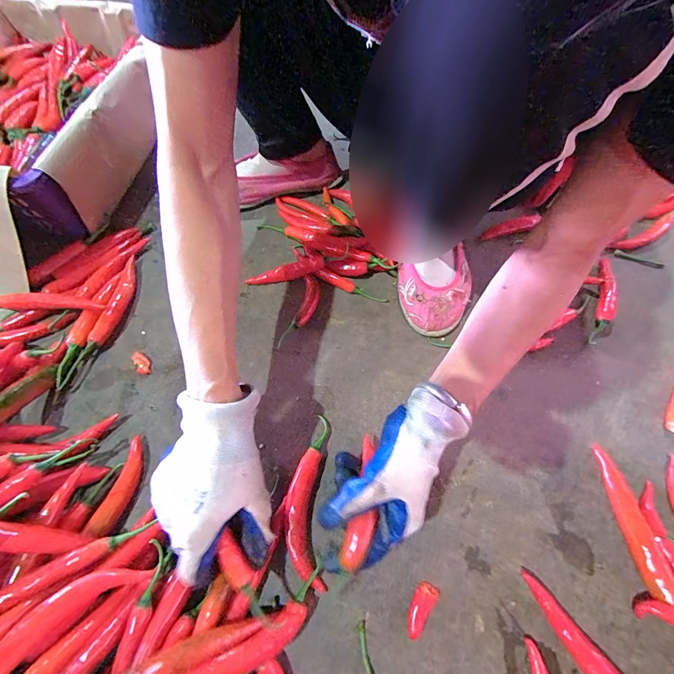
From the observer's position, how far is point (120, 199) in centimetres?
52.8

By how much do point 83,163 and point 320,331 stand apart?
37.6cm

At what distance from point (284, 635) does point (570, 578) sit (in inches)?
10.23

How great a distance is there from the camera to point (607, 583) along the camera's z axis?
1.032 feet

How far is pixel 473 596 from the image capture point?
0.31 metres

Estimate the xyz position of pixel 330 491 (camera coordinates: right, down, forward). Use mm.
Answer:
(-6, 157, 353)

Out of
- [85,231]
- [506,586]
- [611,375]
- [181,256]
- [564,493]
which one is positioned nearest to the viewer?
[181,256]

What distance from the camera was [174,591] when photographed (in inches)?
11.41

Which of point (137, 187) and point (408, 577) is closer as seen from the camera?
point (408, 577)

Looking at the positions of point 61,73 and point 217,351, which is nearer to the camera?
point 217,351

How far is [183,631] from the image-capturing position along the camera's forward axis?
0.904 feet

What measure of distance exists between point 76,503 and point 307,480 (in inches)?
8.51

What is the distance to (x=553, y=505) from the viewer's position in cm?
34.4

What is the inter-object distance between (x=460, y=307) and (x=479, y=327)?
0.391 feet

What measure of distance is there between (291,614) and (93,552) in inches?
6.83

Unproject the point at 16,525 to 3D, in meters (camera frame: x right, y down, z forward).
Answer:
(-0.268, 0.158, 0.290)

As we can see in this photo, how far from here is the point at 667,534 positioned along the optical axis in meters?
0.33

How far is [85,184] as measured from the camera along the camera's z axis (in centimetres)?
45.8

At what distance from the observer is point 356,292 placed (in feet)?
1.57

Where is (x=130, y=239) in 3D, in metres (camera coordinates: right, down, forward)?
(-0.303, -0.143, 0.508)

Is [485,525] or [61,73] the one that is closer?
[485,525]

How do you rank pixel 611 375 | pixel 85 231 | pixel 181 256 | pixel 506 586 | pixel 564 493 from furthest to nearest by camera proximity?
pixel 85 231, pixel 611 375, pixel 564 493, pixel 506 586, pixel 181 256

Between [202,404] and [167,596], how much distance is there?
0.535 ft
